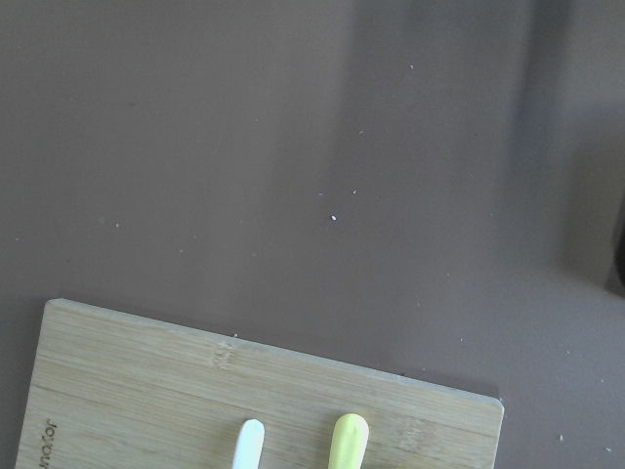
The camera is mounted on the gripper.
the spot at pixel (63,124) z distance from camera ... 0.358 m
which farther the spot at pixel (20,189) vs the spot at pixel (462,434) ... The spot at pixel (20,189)
the spot at pixel (33,406) z-depth ... 0.336 m
depth at the spot at pixel (474,358) ... 0.305 m
the spot at pixel (576,202) depth from viewpoint ... 0.299 m
depth of the spot at pixel (136,395) ... 0.323 m
